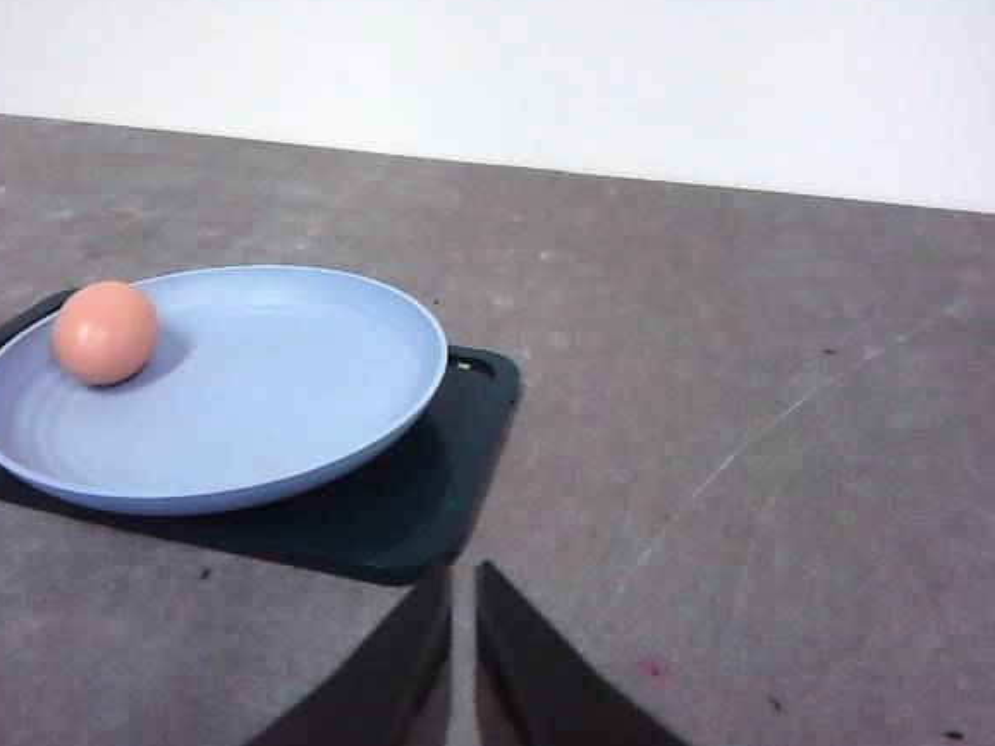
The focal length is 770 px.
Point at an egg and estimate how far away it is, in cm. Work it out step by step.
Location: (107, 324)
Opposite edges: (105, 282), (105, 384)
Size in the image = 384 - 282 = 102 px
Physical size ~ 4.9 cm
Distance from the camera = focal length * physical size / size in the image = 770 * 4.9 / 102 = 37.0 cm
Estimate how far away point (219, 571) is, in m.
0.280
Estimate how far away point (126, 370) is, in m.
0.352
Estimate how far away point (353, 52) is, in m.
0.675
